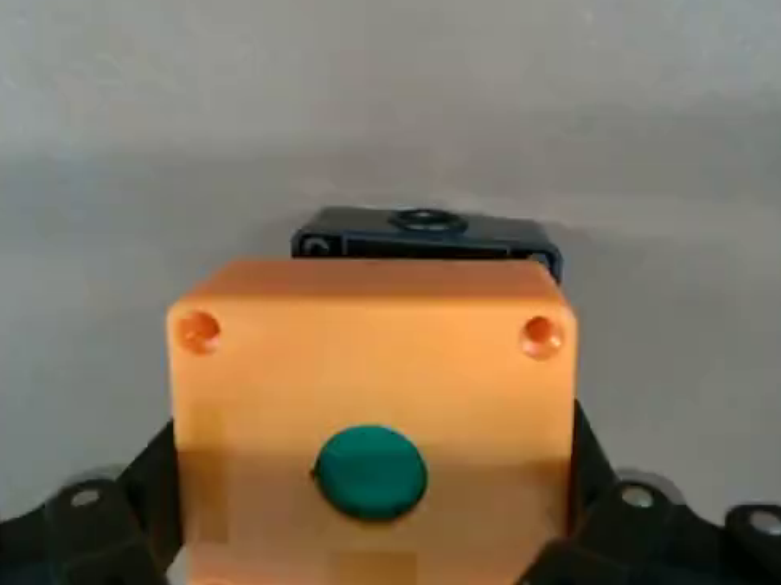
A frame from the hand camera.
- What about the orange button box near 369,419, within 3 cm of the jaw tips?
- No.
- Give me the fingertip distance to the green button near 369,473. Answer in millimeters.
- Approx. 39 mm.
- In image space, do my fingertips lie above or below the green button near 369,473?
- Above.
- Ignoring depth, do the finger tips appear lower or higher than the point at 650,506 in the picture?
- Higher.
